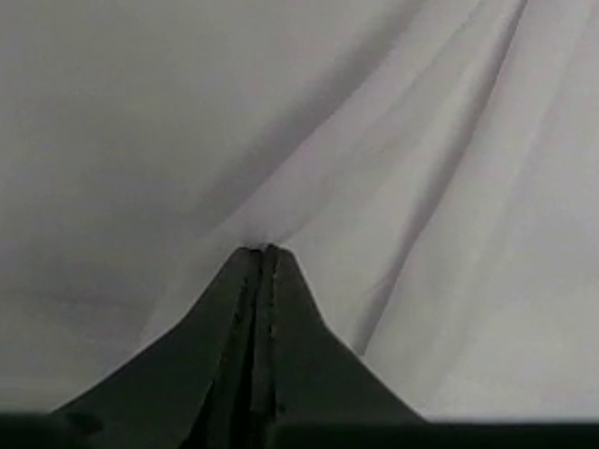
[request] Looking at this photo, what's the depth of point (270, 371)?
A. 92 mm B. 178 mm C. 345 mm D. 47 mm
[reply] A
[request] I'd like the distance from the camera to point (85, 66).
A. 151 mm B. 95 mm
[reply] A
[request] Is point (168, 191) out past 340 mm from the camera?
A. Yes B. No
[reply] B
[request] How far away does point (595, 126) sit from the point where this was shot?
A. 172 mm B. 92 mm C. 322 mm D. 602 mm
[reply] A
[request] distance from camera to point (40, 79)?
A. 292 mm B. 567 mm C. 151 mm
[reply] C
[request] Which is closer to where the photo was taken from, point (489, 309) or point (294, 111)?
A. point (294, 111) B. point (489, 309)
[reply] A
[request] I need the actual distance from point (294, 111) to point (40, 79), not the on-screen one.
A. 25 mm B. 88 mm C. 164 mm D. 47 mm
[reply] D
